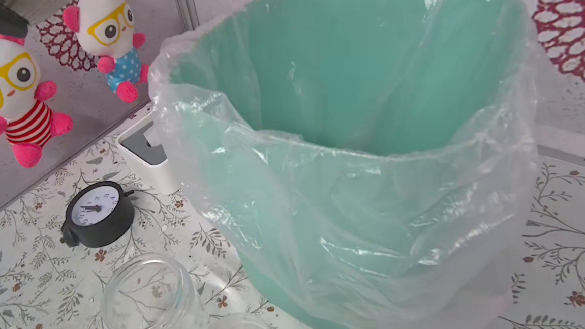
- For my lab report, what is the width of the small round clock?
(A) 155 mm (B) 97 mm
- (B) 97 mm
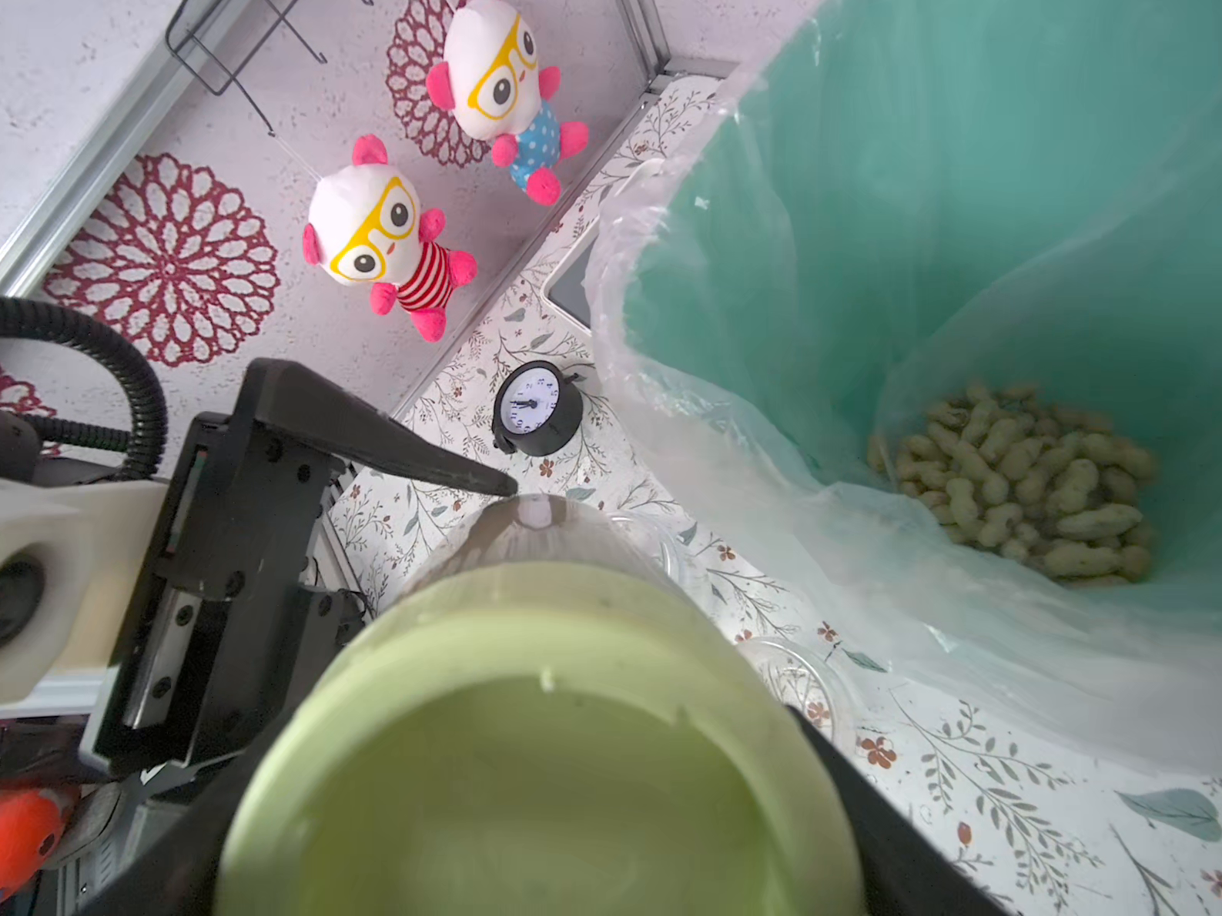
- For my lab report, what is the width of the small black clock?
(A) 11 mm (B) 23 mm (C) 46 mm (D) 94 mm
- (D) 94 mm
